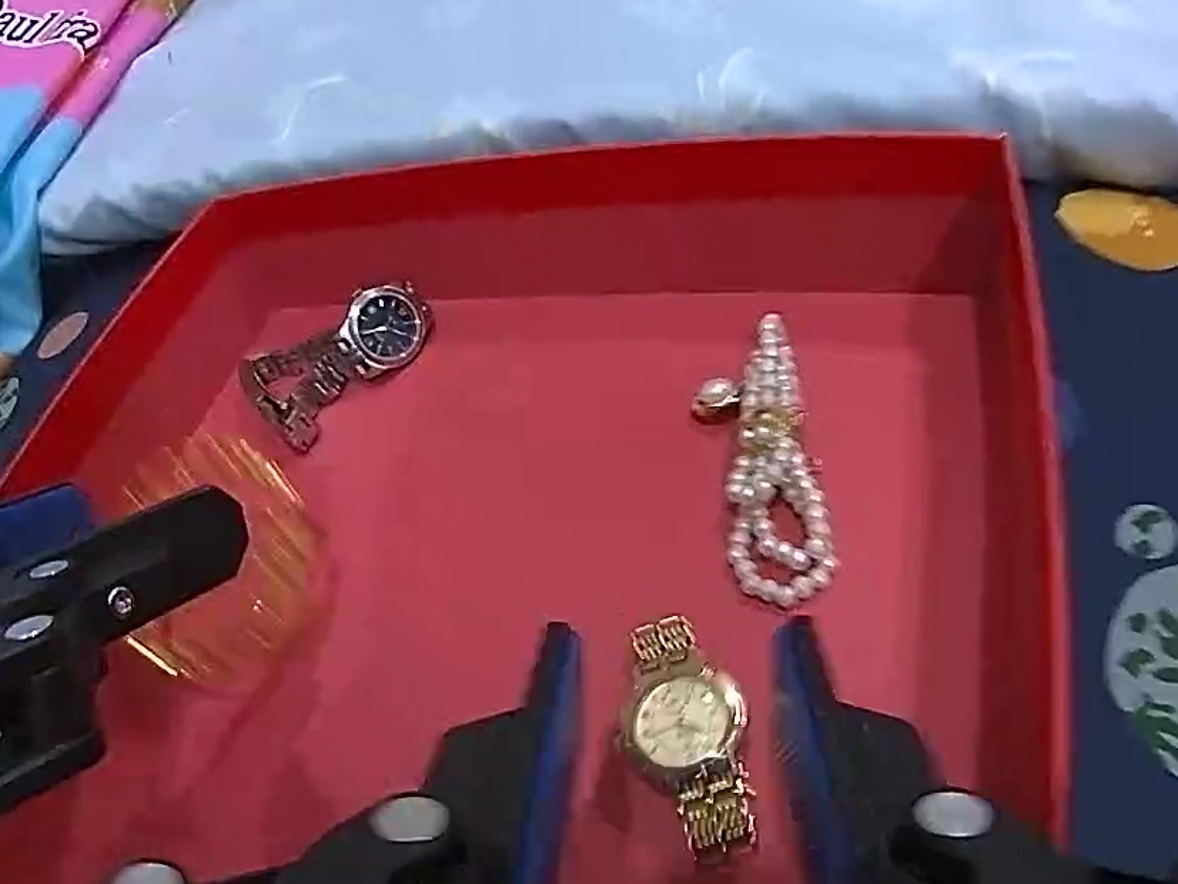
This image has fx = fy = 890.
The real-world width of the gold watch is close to 2.2 centimetres.
